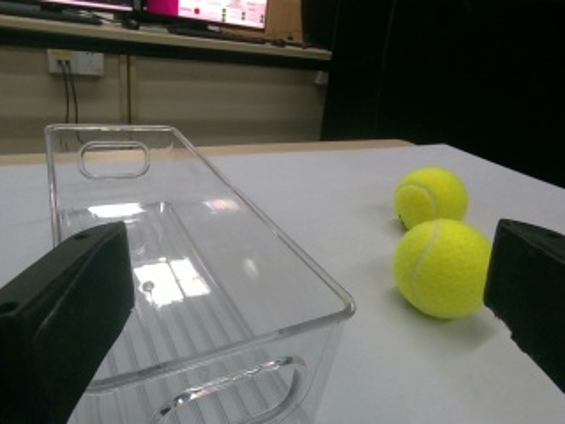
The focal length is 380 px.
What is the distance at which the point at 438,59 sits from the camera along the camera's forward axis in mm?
1188

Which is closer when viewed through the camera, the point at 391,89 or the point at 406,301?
the point at 406,301

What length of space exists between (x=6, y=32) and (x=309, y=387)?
57.24 inches

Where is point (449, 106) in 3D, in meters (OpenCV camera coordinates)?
(0.505, -0.319, 1.175)

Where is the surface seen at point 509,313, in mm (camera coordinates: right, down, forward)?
(50, 22, 85)

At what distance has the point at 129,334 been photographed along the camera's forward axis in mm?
212

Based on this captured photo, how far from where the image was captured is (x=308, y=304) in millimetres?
176

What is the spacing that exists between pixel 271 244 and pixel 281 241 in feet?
0.038

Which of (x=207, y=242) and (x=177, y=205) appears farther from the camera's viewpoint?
(x=177, y=205)

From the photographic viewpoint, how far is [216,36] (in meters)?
1.560

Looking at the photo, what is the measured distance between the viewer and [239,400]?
183 millimetres

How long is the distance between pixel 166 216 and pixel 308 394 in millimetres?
219

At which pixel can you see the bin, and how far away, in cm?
(188, 265), 27.7 cm

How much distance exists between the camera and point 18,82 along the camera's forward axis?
1217 mm

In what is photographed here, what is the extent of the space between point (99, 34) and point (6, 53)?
290 millimetres

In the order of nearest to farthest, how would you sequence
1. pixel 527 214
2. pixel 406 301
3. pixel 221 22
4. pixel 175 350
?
1. pixel 175 350
2. pixel 406 301
3. pixel 527 214
4. pixel 221 22

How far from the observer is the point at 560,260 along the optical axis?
0.240ft

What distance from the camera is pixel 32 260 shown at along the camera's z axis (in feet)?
0.833
